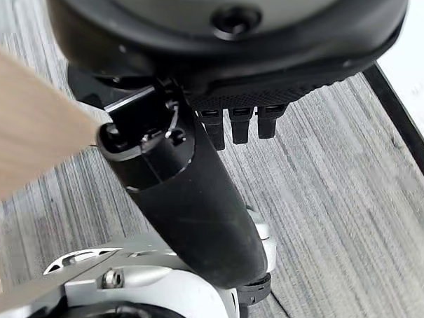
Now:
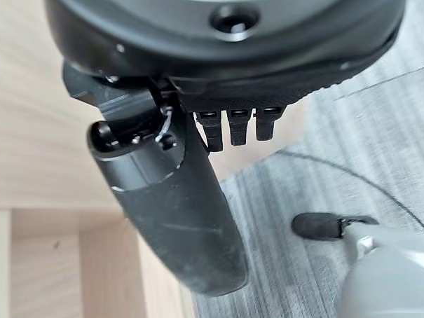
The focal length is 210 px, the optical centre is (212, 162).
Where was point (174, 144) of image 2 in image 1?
moved
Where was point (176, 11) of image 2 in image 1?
moved
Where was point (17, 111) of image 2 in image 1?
out of view
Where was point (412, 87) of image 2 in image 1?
hidden
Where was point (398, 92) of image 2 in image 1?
hidden
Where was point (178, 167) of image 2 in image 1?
moved
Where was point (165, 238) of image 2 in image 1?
on the gripper
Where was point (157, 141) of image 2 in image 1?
moved
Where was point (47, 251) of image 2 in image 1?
out of view
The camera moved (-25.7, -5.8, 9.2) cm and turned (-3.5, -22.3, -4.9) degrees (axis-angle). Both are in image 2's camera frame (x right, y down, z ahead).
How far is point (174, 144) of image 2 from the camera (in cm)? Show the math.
Match in image 1: it moved, so can't triangulate
Estimated depth ≈ 6.3 cm
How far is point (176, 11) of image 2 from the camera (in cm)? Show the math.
Match in image 1: it moved, so can't triangulate
Estimated depth ≈ 4.0 cm
